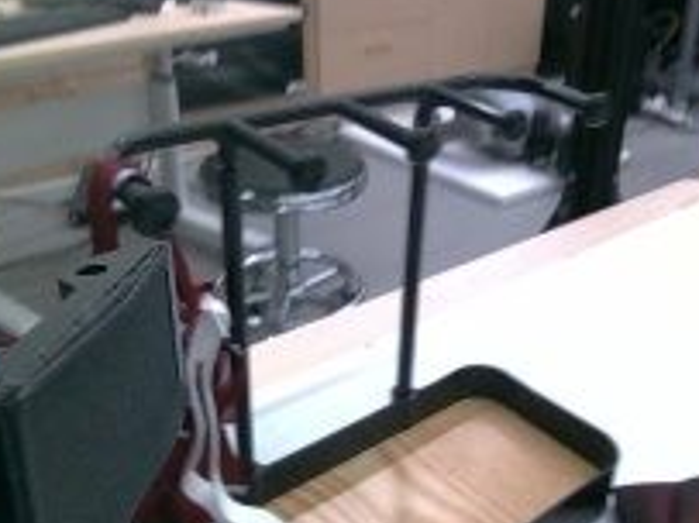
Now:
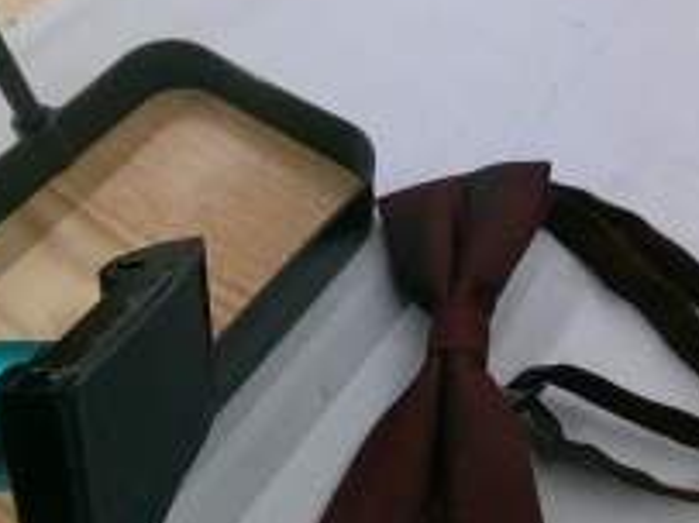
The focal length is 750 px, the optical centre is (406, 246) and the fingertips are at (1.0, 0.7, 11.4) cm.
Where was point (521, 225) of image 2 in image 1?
out of view
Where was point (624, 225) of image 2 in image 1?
out of view
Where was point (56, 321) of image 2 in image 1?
[399, 514]
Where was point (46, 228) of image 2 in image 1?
[395, 460]
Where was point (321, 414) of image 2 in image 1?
out of view
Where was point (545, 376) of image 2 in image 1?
out of view
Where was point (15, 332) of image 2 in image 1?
[373, 513]
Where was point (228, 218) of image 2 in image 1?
[511, 478]
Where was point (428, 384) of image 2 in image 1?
out of view
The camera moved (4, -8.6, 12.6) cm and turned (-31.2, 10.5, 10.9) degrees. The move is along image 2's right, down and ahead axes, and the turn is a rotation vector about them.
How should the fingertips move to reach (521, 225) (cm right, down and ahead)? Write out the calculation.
Same point in image 1: out of view, so can't triangulate
Depth by eye ≈ 21.4 cm
Right of the camera = (x - centre x) * depth / focal length = (521 - 406) * 21.4 / 750 = 3.3 cm
Down from the camera = (y - centre y) * depth / focal length = (225 - 246) * 21.4 / 750 = -0.6 cm
Offset = (right, down, depth) - fingertips = (3.3, -0.6, 21.4) - (1.0, 0.7, 11.4) = (2.3, -1.3, 10.0) cm
Would closing now pinch that exact spot? no
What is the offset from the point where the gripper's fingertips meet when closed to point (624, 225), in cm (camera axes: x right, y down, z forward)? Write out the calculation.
Same point in image 1: out of view, so can't triangulate
Depth by eye ≈ 23.3 cm
Right of the camera = (x - centre x) * depth / focal length = (624 - 406) * 23.3 / 750 = 6.8 cm
Down from the camera = (y - centre y) * depth / focal length = (225 - 246) * 23.3 / 750 = -0.7 cm
Offset = (right, down, depth) - fingertips = (6.8, -0.7, 23.3) - (1.0, 0.7, 11.4) = (5.8, -1.4, 11.9) cm
Would closing now pinch that exact spot? no
